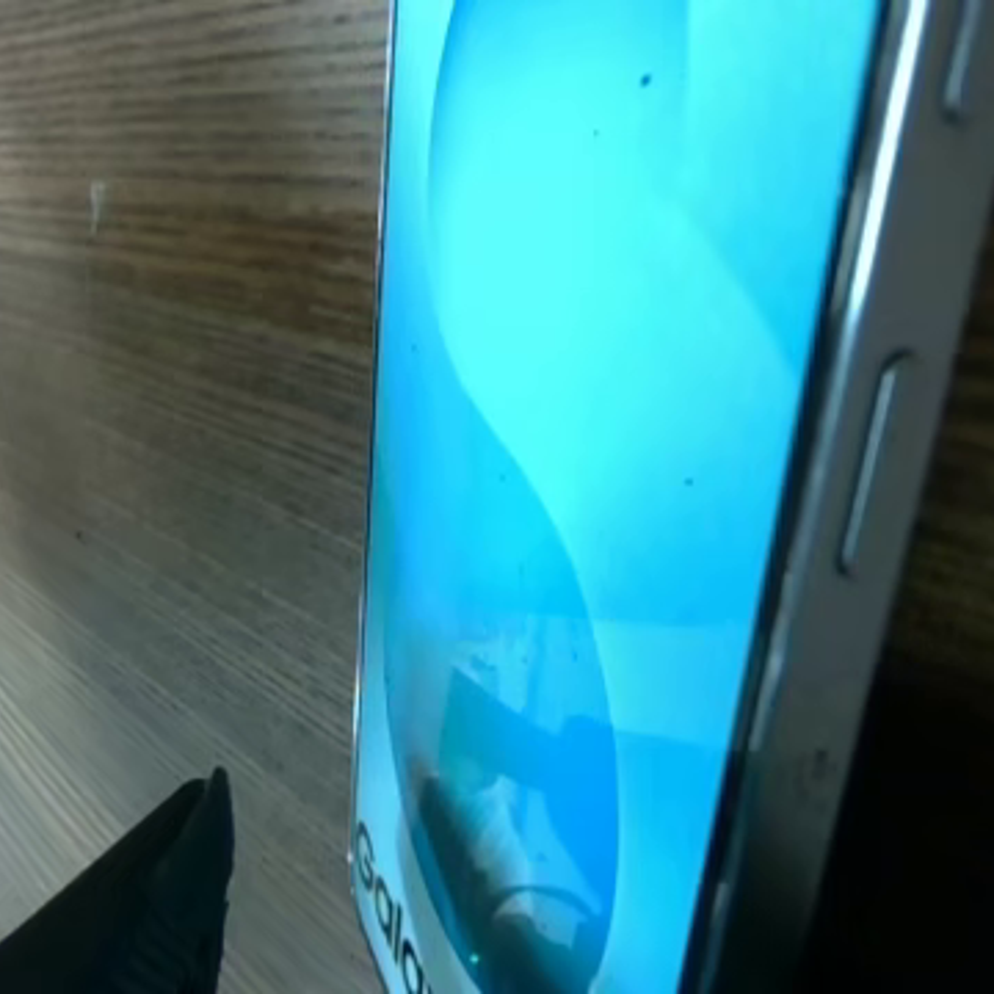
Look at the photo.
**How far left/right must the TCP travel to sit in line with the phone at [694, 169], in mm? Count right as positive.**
+17

